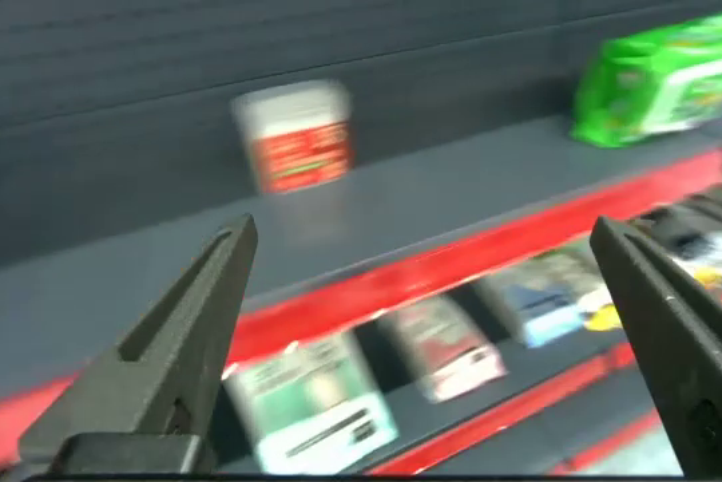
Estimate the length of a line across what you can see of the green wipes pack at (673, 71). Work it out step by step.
Real size ≈ 11.3 cm
Endpoints: (662, 28), (688, 129)
Size in the image = √((688 − 662)² + (129 − 28)²) = 104 px
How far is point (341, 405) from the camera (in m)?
0.642
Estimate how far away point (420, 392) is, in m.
0.726
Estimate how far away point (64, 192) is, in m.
0.475
